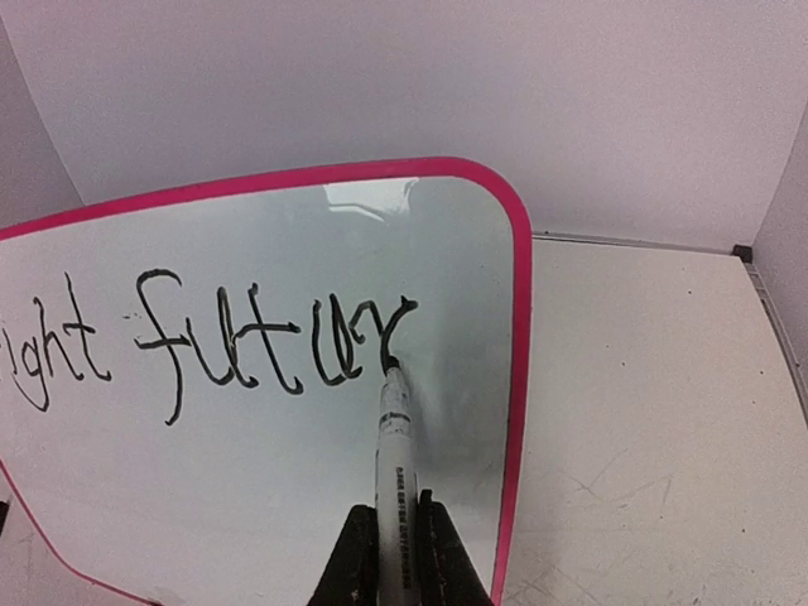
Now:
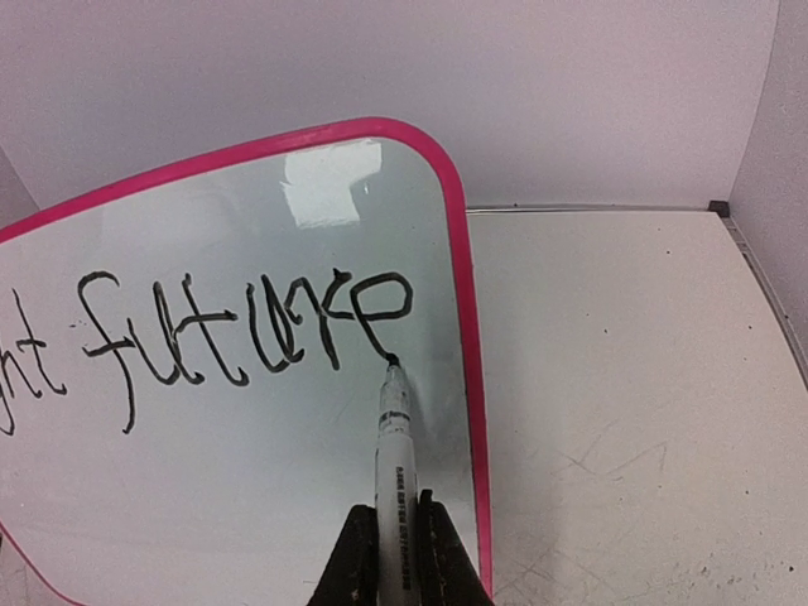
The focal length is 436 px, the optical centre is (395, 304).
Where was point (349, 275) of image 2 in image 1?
[415, 304]
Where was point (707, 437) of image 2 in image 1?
[710, 474]
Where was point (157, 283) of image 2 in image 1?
[222, 288]
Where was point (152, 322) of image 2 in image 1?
[212, 324]
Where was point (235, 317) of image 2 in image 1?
[298, 330]
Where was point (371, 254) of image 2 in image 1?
[438, 285]
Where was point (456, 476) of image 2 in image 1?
[485, 493]
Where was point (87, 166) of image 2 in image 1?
[125, 146]
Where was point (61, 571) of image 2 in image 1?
[70, 546]
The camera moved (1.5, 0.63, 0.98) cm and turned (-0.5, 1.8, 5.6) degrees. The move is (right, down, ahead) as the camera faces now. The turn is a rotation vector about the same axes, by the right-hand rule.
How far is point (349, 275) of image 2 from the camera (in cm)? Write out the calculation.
Same point in image 1: (415, 304)
Lens distortion: small
Without the rotation = (415, 304) rotated by (0.5, -1.8, -5.6) degrees = (401, 299)
Parallax in x = 401 − 349 = 52 px
Pixels from centre = 401 − 395 = 6 px
Depth = (focal length × move right − pixels from centre × move ahead) ÷ parallax = (436 × 1.5 − 6 × 0.98) ÷ 52 = (654 − 5.88) ÷ 52 = 648.12 ÷ 52 = 12.5 cm
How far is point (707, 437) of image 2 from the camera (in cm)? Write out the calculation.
Same point in image 1: (710, 474)
Lens distortion: too large to triangulate
Depth ≈ 27.5 cm
